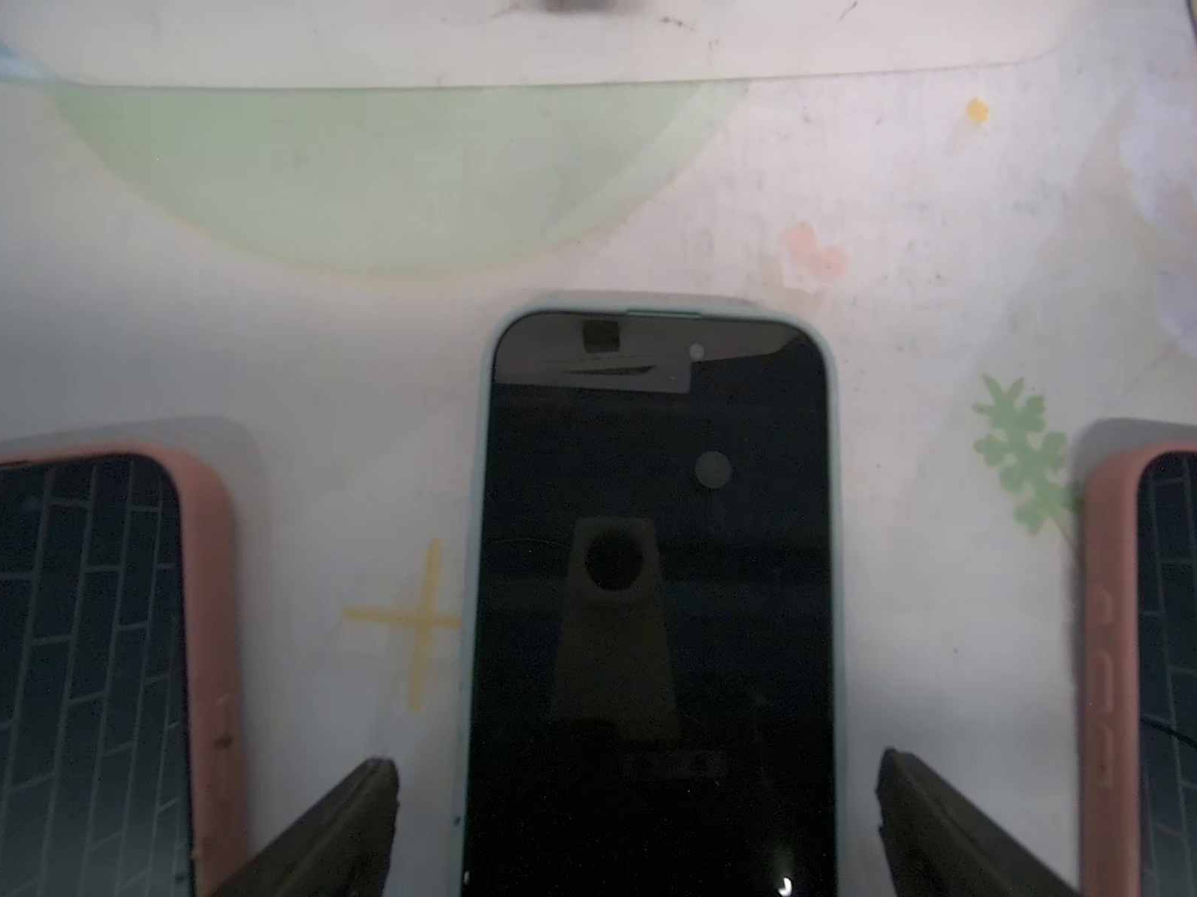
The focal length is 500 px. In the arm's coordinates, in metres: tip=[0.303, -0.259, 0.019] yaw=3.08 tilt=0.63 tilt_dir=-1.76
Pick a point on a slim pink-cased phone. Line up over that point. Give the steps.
Slim pink-cased phone: pixel (207, 518)
Spot straight below the gripper: (637, 765)
Offset right in the image ~ -0.083 m
Offset up in the image ~ 0.044 m
Image right, in the arm's axes = (cos(yaw), sin(yaw)) = (cos(3.08), sin(3.08)) = (-0.998, 0.062)
Image up, in the arm's axes = (-sin(yaw), cos(yaw)) = (-0.062, -0.998)
Move = offset right * image right + offset up * image up = -0.083 * (-0.998, 0.062) + 0.044 * (-0.062, -0.998) = (0.080, -0.049) m
Target = tip + move = (0.303, -0.259) + (0.080, -0.049) = (0.383, -0.308) m
Distance to move = sqrt(0.080**2 + (-0.049)**2) = 0.094 m
Lined up to begin with (within 0.02 m)? 0.094 >= 0.02, so no
